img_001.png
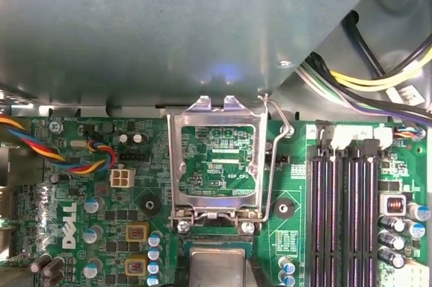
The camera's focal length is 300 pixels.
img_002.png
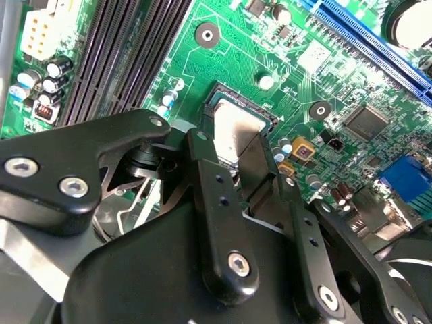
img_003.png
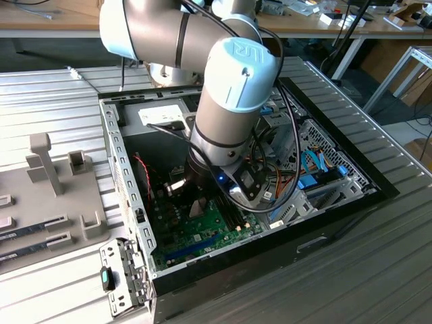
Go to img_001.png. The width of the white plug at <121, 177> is 13 mm.
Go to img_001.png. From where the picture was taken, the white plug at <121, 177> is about 157 mm away.
